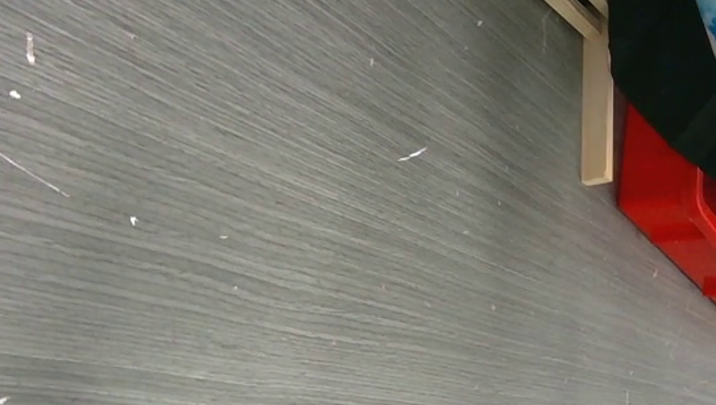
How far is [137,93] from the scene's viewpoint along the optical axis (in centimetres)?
21.6

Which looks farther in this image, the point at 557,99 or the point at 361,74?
the point at 557,99

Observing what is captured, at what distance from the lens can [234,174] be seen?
24.5cm

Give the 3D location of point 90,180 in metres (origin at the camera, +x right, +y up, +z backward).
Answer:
(-0.091, 0.007, -0.211)

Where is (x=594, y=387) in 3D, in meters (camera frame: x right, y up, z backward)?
(0.171, -0.133, -0.385)

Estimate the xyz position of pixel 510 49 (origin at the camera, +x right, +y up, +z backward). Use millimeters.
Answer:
(94, 93, -345)

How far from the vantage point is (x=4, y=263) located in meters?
0.199

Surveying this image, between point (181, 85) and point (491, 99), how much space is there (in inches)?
7.34

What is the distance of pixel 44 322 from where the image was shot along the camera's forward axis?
20.9cm

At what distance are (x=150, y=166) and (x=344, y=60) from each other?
0.099 meters

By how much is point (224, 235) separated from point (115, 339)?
0.057 m

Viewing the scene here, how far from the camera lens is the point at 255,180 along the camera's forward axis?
251mm

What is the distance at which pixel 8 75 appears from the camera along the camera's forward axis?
19.2 cm

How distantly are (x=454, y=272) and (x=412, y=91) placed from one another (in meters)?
0.103

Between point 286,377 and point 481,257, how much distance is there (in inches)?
5.51

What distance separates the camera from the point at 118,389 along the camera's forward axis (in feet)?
0.740

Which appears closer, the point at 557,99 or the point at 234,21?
the point at 234,21

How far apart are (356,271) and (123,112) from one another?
12.9 cm

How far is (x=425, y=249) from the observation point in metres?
0.315

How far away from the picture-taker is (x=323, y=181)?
274mm
